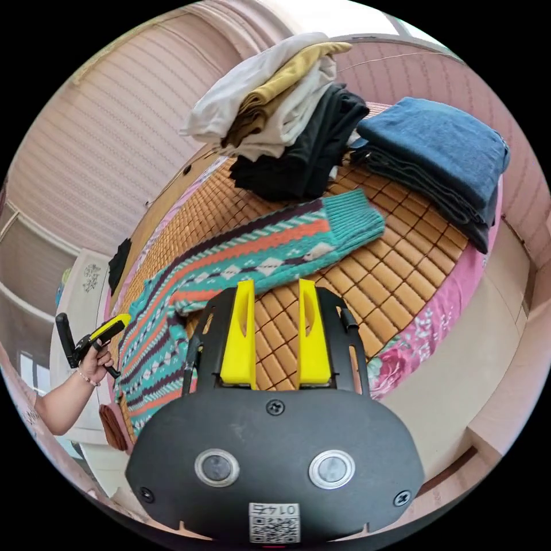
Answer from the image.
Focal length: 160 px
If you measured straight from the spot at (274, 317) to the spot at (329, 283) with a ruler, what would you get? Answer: 0.088 m
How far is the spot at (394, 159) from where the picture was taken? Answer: 0.142 m
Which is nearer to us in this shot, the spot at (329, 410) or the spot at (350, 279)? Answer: the spot at (329, 410)
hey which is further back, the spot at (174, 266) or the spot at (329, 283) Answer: the spot at (174, 266)
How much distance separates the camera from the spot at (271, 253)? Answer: 0.239 m
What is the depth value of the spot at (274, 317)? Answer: 0.220 m
